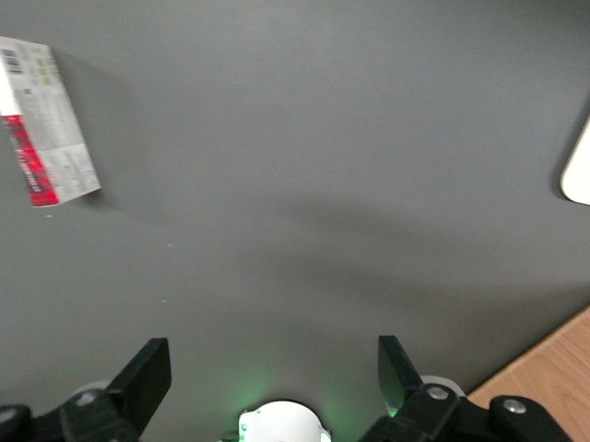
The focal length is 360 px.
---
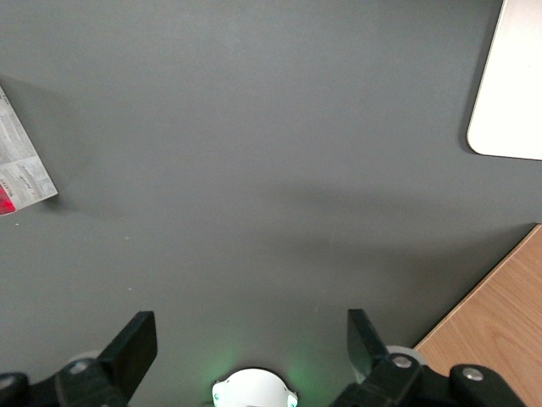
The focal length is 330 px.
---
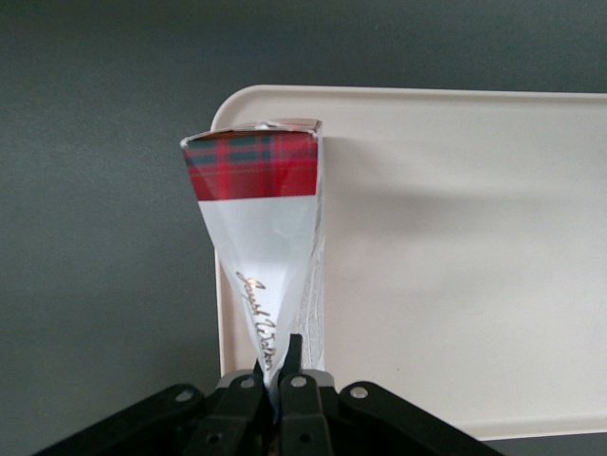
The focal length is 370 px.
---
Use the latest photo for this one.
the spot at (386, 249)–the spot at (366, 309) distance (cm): 4.7
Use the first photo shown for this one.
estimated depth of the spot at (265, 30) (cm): 48.8
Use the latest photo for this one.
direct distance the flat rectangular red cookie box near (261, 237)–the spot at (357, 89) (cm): 15.7
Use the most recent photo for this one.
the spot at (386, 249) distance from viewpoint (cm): 26.7
